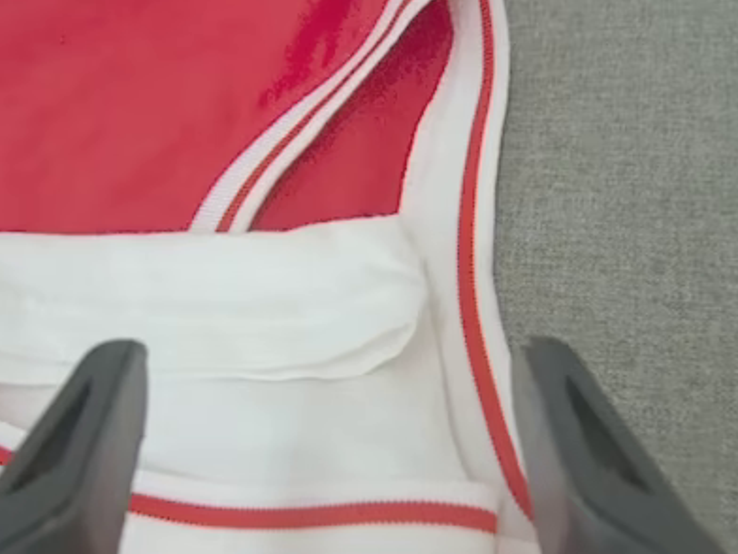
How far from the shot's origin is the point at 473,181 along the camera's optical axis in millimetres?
201

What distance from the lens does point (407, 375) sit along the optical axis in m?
0.173

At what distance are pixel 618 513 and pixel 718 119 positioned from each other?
5.67 inches

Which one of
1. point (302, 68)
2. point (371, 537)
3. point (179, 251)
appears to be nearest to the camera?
point (371, 537)

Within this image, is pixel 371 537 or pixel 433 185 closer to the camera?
pixel 371 537

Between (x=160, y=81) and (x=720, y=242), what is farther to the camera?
(x=160, y=81)

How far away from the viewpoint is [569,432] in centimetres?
9.1

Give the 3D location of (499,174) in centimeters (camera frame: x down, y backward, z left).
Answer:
(-2.3, -20.5, -2.9)

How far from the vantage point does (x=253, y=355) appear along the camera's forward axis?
0.174m

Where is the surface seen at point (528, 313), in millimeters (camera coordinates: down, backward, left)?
(7, -184, -31)

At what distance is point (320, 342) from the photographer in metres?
0.172

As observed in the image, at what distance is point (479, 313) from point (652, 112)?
2.58 inches

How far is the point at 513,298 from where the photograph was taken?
186 millimetres

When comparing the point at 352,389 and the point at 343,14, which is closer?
the point at 352,389

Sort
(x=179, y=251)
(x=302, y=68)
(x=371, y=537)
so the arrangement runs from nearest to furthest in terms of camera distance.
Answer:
(x=371, y=537)
(x=179, y=251)
(x=302, y=68)

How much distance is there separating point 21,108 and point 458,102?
4.67 inches

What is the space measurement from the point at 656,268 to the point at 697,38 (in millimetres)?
68

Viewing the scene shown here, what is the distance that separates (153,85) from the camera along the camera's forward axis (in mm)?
239

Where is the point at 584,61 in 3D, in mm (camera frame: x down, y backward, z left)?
(-51, -221, -51)

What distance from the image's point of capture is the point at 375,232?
0.601 feet

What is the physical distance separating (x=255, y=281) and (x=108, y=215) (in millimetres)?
56

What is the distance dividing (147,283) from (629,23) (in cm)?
13.2

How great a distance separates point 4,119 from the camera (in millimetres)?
245
